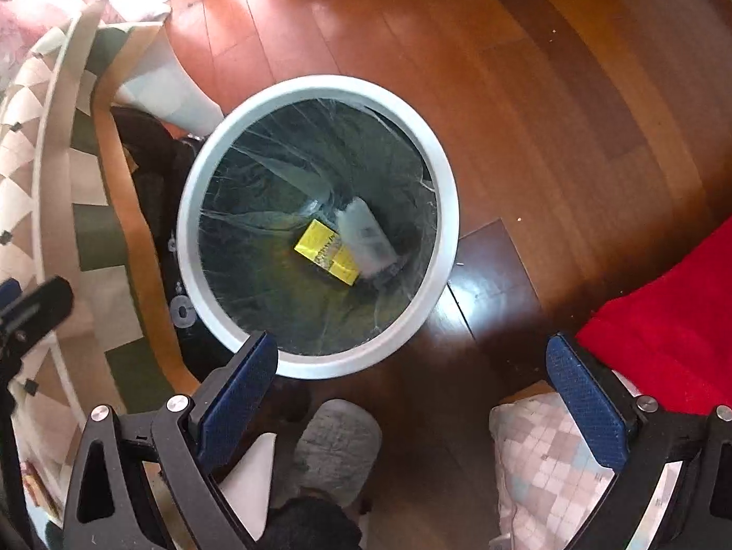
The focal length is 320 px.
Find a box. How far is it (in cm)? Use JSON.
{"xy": [326, 252], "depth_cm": 45.3}
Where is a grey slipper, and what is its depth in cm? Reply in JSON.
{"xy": [338, 449], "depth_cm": 41.3}
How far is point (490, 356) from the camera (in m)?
0.481
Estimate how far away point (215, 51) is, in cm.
53.9
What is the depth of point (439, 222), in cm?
23.2
